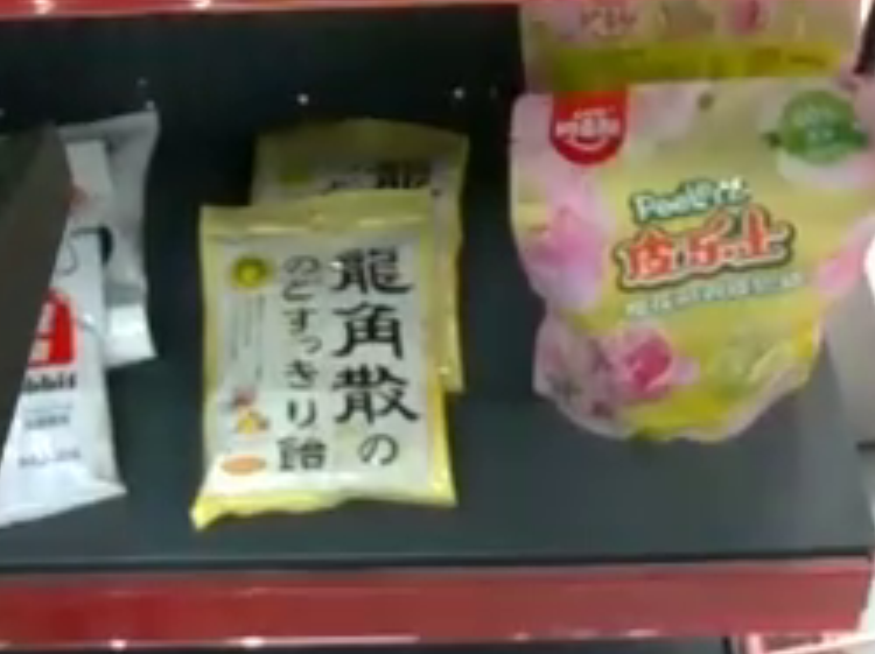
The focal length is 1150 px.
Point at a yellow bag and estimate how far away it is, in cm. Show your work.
Pixel: (323, 292)
Edge pixels: (205, 363), (432, 349)
Span in the image = √((432 - 205)² + (363 - 349)²) = 227 px
Real span ≈ 12.1 cm
Depth = focal length × real span / span in the image = 1150 × 12.1 / 227 = 61.3 cm
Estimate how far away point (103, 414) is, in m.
0.594
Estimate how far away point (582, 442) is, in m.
0.599
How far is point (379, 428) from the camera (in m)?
0.583
